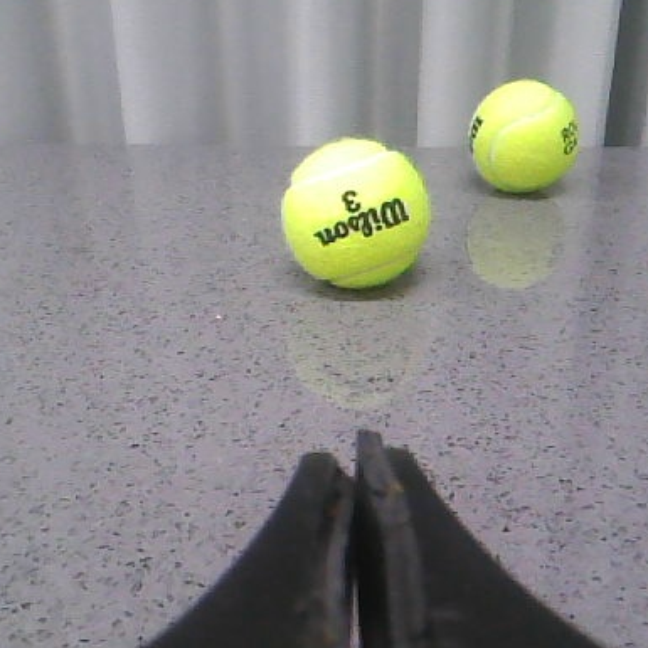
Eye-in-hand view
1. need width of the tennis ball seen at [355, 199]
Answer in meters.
about 0.067 meters
